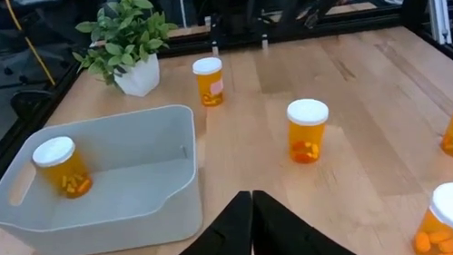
Need the orange pill bottle located at (58, 160)'s length. Use inches. Answer: 2.9 inches
Which lies at the greater depth: the white pot located at (138, 81) or the orange pill bottle located at (58, 160)? Answer: the white pot
Between the white pot located at (138, 81) and the orange pill bottle located at (58, 160), what's the distance, in inches? Answer: 8.7 inches
